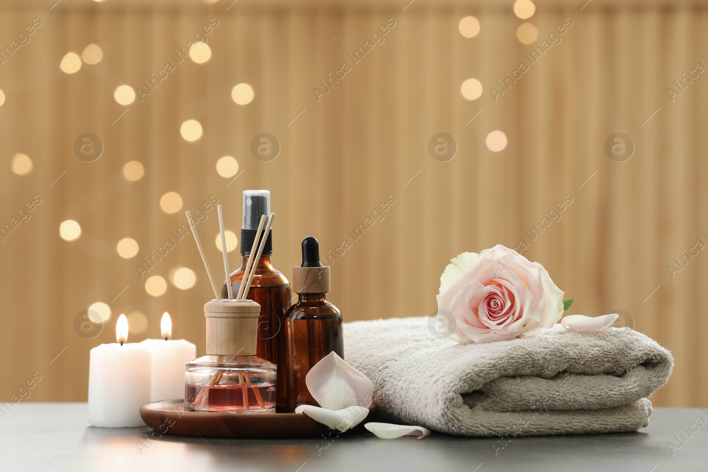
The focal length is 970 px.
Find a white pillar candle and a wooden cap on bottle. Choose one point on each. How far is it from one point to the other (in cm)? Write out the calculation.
White pillar candle: pixel (118, 381), depth ≈ 66.4 cm
Wooden cap on bottle: pixel (232, 327), depth ≈ 60.6 cm
Difference across the image ≈ 9.5 cm
Depth difference = 66.4 - 60.6 = 5.8 cm
Straight-line distance = sqrt(difference across the image^2 + depth difference^2) = sqrt(9.5^2 + 5.8^2) = 11.1 cm
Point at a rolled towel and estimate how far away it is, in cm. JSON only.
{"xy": [508, 378], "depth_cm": 60.9}
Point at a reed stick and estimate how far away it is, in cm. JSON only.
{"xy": [225, 253], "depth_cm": 63.1}
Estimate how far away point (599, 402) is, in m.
0.614
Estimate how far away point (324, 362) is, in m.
0.623
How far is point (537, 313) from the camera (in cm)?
63.6
